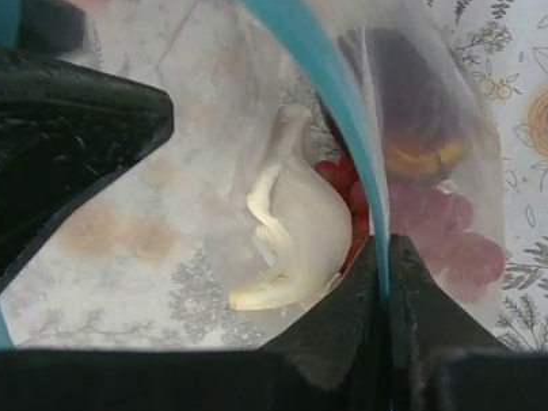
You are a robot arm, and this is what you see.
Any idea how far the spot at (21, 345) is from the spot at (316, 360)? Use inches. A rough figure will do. Roughly 15 inches.
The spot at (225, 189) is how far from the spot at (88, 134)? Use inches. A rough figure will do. Roughly 10 inches in a straight line.
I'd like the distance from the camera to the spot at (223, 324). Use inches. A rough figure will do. Maybe 15 inches.
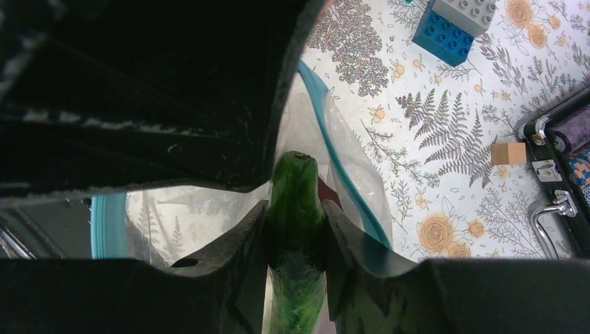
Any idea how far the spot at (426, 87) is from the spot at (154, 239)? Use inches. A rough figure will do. Roughly 13 inches.
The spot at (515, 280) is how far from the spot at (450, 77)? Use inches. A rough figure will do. Roughly 15 inches in a straight line.
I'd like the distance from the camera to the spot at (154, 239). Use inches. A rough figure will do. Maybe 11 inches.
